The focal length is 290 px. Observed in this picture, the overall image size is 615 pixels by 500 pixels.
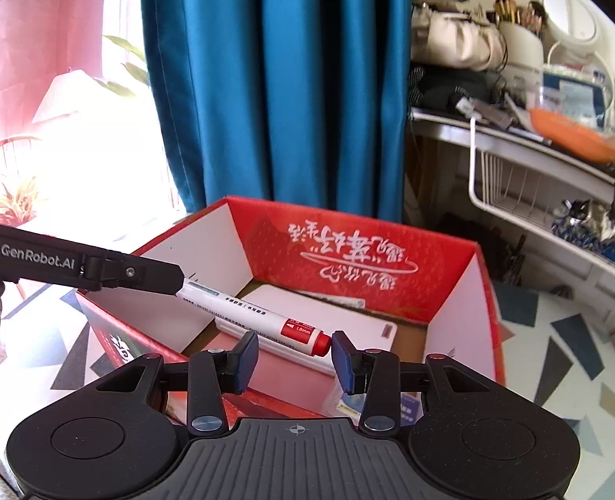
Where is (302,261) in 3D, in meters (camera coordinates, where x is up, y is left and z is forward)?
(-0.013, 0.006, 0.348)

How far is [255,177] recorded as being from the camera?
50.9cm

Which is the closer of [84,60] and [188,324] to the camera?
[188,324]

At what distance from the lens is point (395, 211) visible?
453 mm

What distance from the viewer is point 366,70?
0.345 meters

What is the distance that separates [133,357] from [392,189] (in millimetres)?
403

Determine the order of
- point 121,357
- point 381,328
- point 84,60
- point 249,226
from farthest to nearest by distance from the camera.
point 84,60 > point 249,226 > point 381,328 > point 121,357

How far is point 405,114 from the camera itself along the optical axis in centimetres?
34.9

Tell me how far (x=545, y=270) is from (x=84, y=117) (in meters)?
1.424

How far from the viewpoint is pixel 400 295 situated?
1.039 ft

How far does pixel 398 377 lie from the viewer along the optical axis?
2.97 inches

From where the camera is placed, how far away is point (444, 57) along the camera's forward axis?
0.333m

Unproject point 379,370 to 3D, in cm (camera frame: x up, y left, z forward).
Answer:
(-3.5, -2.2, 8.0)

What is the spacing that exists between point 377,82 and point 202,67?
0.264 metres

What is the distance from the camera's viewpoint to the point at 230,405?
5.23 inches

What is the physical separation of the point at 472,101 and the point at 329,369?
1.288 ft

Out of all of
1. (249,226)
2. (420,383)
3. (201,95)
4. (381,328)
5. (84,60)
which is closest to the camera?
(420,383)

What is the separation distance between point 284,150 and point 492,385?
45.4 cm

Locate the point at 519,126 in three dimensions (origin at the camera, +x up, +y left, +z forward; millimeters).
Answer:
(182, -304, 311)

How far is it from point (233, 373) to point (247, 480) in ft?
0.168

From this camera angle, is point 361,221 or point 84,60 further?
point 84,60

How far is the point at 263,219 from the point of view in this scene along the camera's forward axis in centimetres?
34.8

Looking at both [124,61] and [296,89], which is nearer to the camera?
[296,89]
